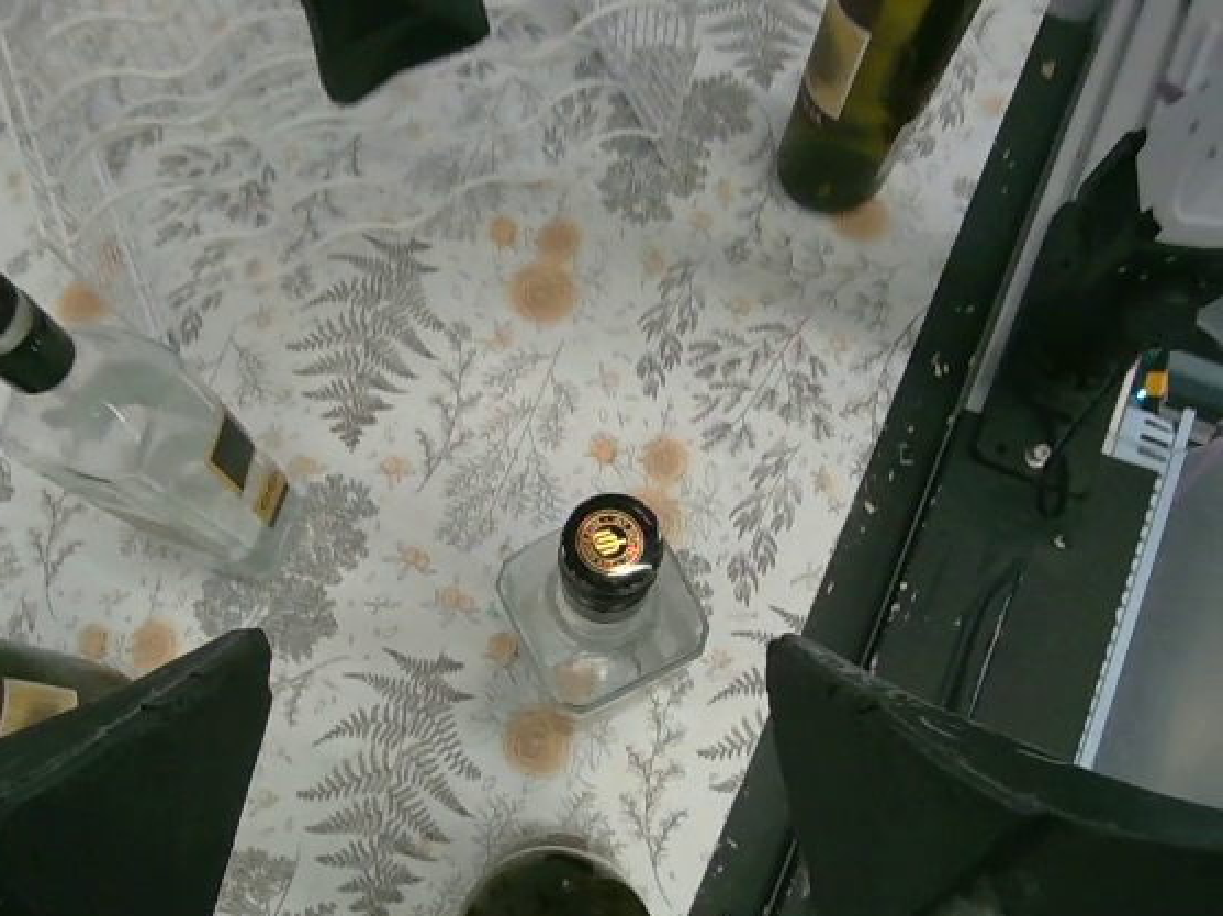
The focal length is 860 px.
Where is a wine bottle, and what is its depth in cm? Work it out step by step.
Location: (879, 56)
Edges: (809, 61), (917, 117)
Size in the image = sqrt((917 - 809)^2 + (117 - 61)^2) = 122 px
Physical size: about 7.0 cm
Distance = focal length * physical size / size in the image = 860 * 7.0 / 122 = 49.3 cm
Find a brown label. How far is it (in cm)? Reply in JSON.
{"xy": [1, 708], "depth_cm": 36.3}
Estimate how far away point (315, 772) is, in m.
0.49
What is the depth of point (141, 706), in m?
0.10
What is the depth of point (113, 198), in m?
0.60
